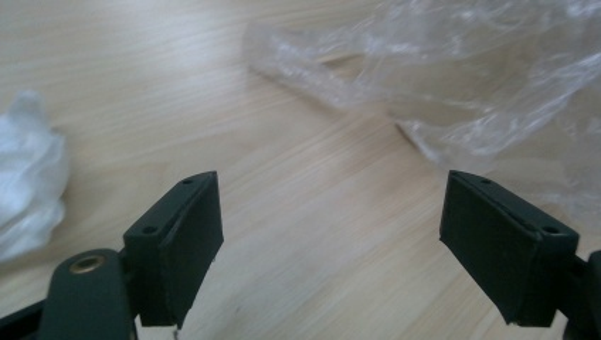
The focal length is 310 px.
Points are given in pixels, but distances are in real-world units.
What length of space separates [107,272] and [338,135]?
17.8 cm

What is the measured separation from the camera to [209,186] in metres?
0.090

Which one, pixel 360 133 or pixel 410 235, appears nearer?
pixel 410 235

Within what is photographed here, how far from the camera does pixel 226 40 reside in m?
0.264

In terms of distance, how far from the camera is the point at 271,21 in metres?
0.293

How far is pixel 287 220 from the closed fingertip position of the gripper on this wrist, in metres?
0.068

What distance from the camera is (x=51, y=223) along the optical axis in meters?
0.151

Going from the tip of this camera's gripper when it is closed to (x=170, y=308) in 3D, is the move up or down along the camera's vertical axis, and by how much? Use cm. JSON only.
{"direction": "down", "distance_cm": 2.3}

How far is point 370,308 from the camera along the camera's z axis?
156 millimetres

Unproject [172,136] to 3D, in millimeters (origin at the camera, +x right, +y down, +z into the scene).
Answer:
(-82, -21, 196)

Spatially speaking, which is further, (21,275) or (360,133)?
(360,133)

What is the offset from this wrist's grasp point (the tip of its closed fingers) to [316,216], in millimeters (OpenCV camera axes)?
(0, 19, 67)

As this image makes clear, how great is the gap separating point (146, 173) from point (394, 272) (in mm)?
151

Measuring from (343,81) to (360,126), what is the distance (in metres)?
0.045

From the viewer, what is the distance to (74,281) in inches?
2.29

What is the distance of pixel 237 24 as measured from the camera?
28.0 cm

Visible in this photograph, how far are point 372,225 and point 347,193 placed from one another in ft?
0.082

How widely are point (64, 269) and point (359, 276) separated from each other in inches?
5.29

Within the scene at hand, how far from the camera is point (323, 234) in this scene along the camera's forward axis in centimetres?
17.4

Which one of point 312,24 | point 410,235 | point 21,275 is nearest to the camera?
point 21,275

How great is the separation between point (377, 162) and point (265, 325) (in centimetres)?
12.5

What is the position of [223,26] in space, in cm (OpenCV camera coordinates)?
(-6.9, -12.9, 27.5)

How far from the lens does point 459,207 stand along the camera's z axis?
90 millimetres

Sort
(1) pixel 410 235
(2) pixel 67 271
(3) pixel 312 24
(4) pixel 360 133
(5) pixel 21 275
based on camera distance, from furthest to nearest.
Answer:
(3) pixel 312 24 → (4) pixel 360 133 → (1) pixel 410 235 → (5) pixel 21 275 → (2) pixel 67 271

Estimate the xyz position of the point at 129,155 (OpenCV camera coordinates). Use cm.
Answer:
(-10.2, -0.9, 18.3)

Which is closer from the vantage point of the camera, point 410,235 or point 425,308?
point 425,308

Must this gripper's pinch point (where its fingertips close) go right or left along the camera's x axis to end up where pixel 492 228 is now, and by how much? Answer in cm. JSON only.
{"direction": "right", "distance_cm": 3.9}
